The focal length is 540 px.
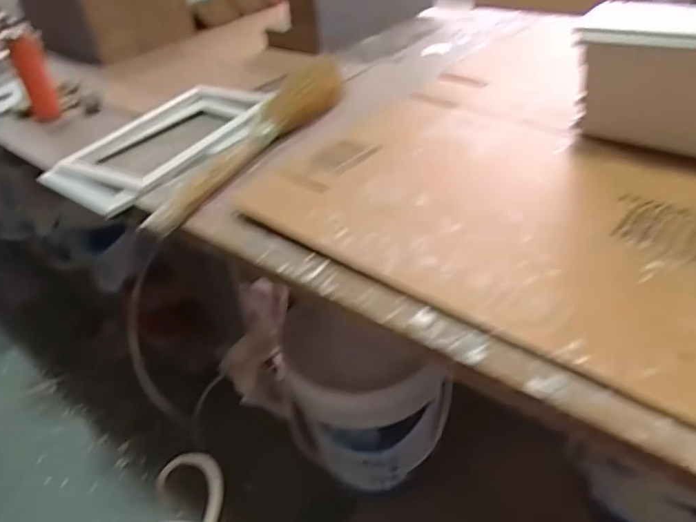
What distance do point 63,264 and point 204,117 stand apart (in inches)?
35.86

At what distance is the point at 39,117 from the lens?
1.289 metres

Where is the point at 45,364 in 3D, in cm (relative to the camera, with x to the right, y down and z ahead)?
(-95.8, 32.6, 168.9)

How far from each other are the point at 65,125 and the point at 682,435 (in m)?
1.353

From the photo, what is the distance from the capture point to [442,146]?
3.112ft

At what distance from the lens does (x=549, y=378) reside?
558 millimetres

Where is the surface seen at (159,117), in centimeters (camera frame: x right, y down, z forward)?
(-41.5, -31.7, 118.2)

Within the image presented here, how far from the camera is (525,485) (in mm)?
1083

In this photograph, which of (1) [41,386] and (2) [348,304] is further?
(1) [41,386]

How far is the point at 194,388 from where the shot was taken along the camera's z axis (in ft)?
4.931

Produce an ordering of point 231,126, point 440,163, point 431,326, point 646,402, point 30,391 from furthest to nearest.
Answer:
point 30,391 → point 231,126 → point 440,163 → point 431,326 → point 646,402

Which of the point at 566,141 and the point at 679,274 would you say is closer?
the point at 679,274

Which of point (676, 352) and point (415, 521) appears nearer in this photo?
point (676, 352)

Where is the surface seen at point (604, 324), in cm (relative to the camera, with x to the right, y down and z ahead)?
(28.1, 7.0, 59.9)

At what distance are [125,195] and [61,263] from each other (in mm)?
1007

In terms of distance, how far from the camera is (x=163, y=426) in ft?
4.821

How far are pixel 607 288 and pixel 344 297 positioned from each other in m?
0.314

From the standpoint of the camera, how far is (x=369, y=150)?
96.1 cm

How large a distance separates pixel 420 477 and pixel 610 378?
737 mm

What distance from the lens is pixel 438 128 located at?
3.313ft

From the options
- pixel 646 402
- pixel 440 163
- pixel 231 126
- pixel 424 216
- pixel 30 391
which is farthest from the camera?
pixel 30 391

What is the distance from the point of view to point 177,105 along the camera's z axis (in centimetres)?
122.9

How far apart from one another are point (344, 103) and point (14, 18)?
5.286 feet
